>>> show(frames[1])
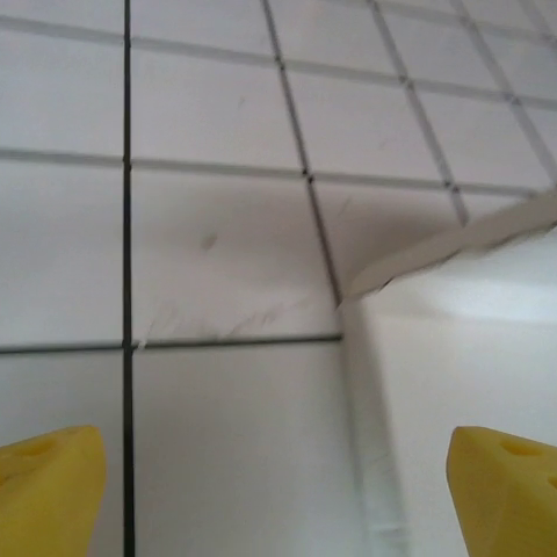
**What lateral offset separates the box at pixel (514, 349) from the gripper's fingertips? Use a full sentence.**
For the fingers to line up with the box at pixel (514, 349), the hand should shift 12.8 centimetres to the right.

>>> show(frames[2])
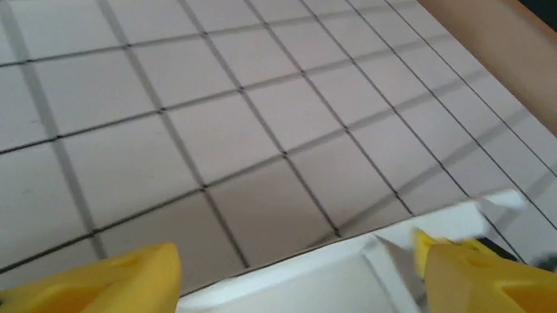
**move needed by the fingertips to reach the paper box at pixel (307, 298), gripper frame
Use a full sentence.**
Measured from the fingertips in the gripper frame, the paper box at pixel (307, 298) lies 0.8 centimetres to the right, 21.0 centimetres down and 15.6 centimetres forward.

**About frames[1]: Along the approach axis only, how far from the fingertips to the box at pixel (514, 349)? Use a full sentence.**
The forward offset of the box at pixel (514, 349) from the gripper's fingertips along the tool axis is 13.2 centimetres.

